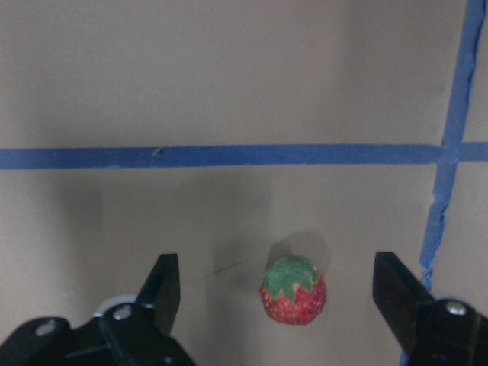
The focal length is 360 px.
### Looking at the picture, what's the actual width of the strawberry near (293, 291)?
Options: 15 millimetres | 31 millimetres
31 millimetres

